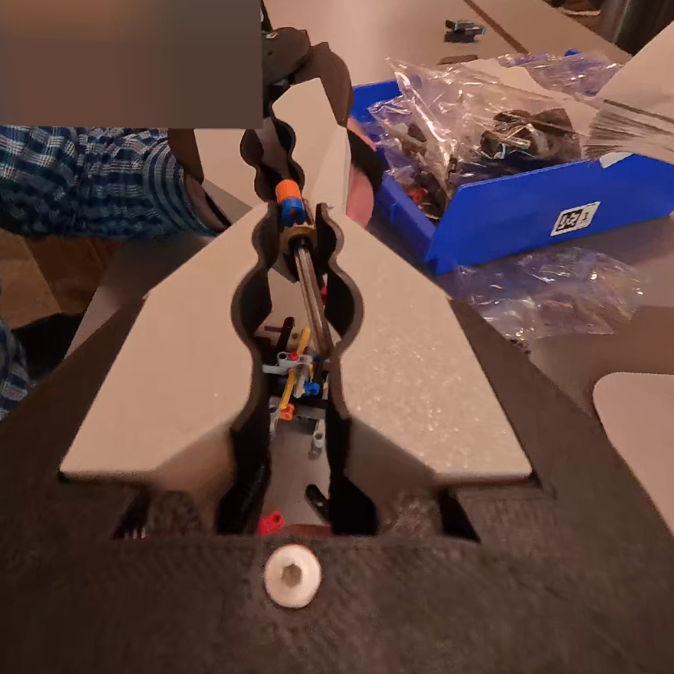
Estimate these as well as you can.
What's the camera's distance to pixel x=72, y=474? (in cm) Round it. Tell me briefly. Roughly 6 cm from the viewpoint.
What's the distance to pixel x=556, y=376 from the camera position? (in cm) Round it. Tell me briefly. It's roughly 36 cm from the lens.
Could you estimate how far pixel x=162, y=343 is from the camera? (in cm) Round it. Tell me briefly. 8 cm or so.
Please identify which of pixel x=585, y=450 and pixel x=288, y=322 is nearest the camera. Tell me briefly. It looks like pixel x=585, y=450 is nearer.
